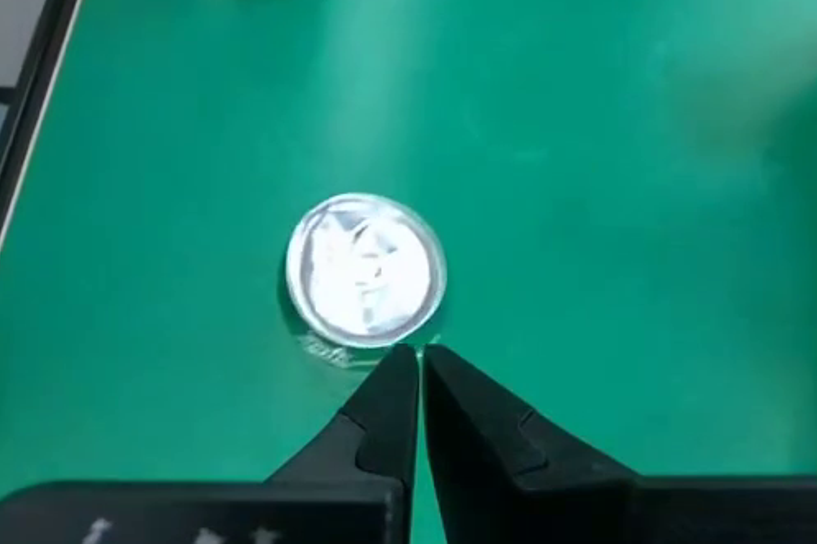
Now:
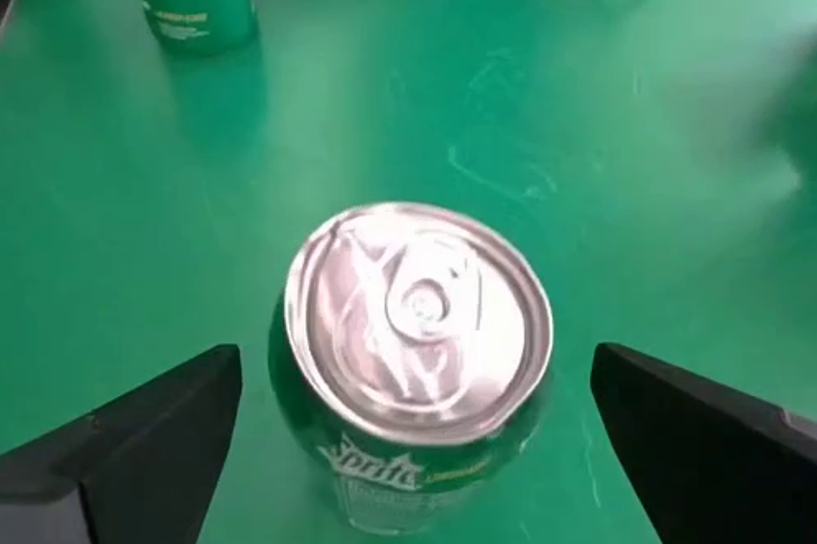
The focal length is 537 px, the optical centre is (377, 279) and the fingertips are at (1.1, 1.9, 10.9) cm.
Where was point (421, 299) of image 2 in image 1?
[366, 263]
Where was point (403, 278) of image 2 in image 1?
[359, 247]
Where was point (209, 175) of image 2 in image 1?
[267, 107]
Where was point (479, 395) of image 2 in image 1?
[388, 323]
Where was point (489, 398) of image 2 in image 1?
[394, 326]
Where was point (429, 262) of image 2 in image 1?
[377, 239]
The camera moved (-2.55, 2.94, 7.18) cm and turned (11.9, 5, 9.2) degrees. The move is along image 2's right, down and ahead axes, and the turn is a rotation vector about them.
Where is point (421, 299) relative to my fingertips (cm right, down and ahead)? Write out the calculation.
Same point in image 1: (366, 263)
Lens distortion: small
With the camera's turn undone = (366, 263) rotated by (-11.9, -5, -9.2) degrees = (325, 381)
Shift in x = 325 - 421 = -96 px
Pixels from centre = 325 - 377 = -52 px
Depth = (focal length * move right - pixels from centre * move ahead) / shift = (537 * (-2.55) - (-52) * 7.18) / (-96) = (-1369.35 - (-373.36)) / (-96) = -995.99 / (-96) = 10.4 cm
Right of the camera = (x - centre x) * depth / focal length = (421 - 377) * 10.4 / 537 = 0.9 cm
Down from the camera = (y - centre y) * depth / focal length = (299 - 279) * 10.4 / 537 = 0.4 cm
Offset = (right, down, depth) - fingertips = (0.9, 0.4, 10.4) - (1.1, 1.9, 10.9) = (-0.2, -1.5, -0.5) cm
Would closing now pinch that exact spot? maybe
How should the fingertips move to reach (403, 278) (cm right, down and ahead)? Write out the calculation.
Same point in image 1: (359, 247)
Lens distortion: small
With the camera's turn undone = (359, 247) rotated by (-11.9, -5, -9.2) degrees = (316, 366)
Shift in y = 366 - 278 = 88 px
Pixels from centre = 366 - 279 = 87 px
Depth = (focal length * move down - pixels from centre * move ahead) / shift = (537 * 2.94 - 87 * 7.18) / 88 = (1578.78 - 624.66) / 88 = 954.12 / 88 = 10.8 cm
Right of the camera = (x - centre x) * depth / focal length = (403 - 377) * 10.8 / 537 = 0.5 cm
Down from the camera = (y - centre y) * depth / focal length = (278 - 279) * 10.8 / 537 = 0.0 cm
Offset = (right, down, depth) - fingertips = (0.5, 0.0, 10.8) - (1.1, 1.9, 10.9) = (-0.6, -1.9, -0.1) cm
Would closing now pinch that exact spot? maybe
